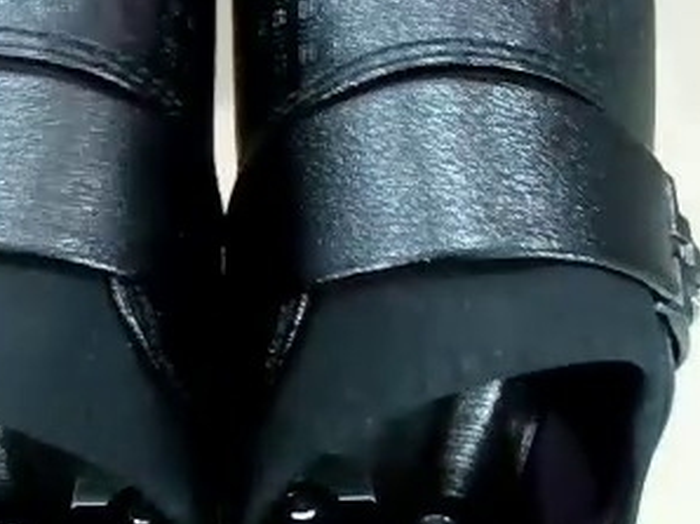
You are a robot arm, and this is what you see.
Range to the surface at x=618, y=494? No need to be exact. 5in
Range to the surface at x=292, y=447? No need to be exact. 4in
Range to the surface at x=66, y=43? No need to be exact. 4in
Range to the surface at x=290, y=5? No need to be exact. 5in
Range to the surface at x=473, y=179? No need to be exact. 4in
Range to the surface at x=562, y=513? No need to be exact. 5in
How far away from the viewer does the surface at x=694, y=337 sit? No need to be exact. 16in
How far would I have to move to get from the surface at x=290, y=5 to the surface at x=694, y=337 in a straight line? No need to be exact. 13in
